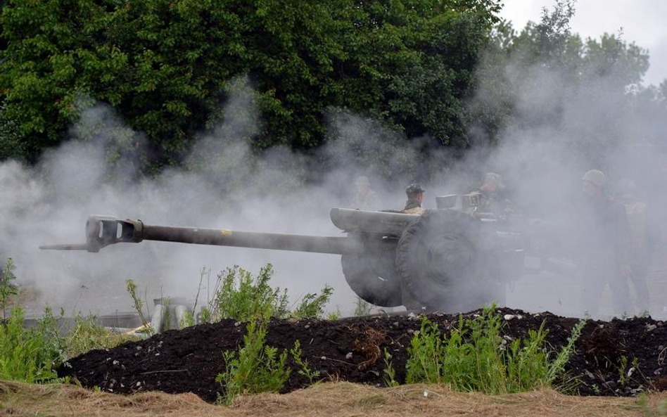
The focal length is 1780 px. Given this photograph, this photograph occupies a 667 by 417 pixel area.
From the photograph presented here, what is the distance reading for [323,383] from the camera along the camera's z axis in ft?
32.4

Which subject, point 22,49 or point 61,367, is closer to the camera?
point 61,367

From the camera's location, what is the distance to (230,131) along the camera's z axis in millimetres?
31906

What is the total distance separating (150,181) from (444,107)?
7.84m

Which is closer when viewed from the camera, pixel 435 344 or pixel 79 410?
pixel 79 410

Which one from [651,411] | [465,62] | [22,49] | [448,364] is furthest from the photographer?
[465,62]

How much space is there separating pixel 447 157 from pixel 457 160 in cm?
26

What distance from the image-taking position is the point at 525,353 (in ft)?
33.3

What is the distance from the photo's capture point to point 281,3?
109 feet

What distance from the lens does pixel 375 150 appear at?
3384 centimetres

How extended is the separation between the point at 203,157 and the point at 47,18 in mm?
3698

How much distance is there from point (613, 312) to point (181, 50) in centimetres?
1235

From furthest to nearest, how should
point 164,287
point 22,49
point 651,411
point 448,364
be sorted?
1. point 22,49
2. point 164,287
3. point 448,364
4. point 651,411

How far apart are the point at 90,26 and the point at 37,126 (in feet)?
7.19

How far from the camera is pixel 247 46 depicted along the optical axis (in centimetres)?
3328

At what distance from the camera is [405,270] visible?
16.0 metres

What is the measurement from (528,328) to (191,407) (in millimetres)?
3173

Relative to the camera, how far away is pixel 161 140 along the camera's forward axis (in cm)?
3250

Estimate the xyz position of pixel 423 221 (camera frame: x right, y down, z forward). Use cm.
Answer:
(82, 12, 1616)

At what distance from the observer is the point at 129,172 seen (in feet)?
100

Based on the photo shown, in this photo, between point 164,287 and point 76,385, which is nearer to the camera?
point 76,385

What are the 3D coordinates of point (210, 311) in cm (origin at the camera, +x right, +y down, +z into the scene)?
(-102, 85, 1470)

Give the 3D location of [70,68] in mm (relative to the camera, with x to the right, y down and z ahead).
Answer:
(-4528, -2413, 30656)
